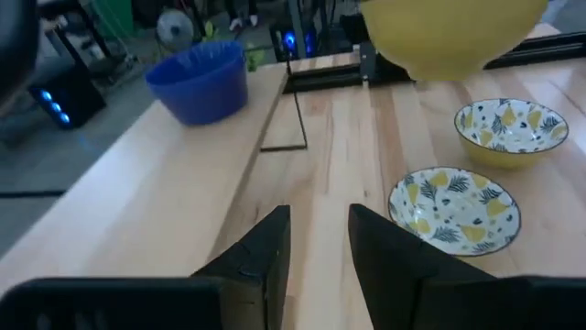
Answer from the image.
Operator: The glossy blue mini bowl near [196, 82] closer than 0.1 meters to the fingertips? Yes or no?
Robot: no
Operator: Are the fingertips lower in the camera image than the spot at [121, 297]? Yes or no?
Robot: no
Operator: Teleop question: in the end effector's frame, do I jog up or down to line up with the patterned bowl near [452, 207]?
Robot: down
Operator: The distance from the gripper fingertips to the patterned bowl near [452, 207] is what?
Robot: 0.299 meters
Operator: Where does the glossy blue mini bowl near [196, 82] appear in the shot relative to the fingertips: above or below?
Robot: above
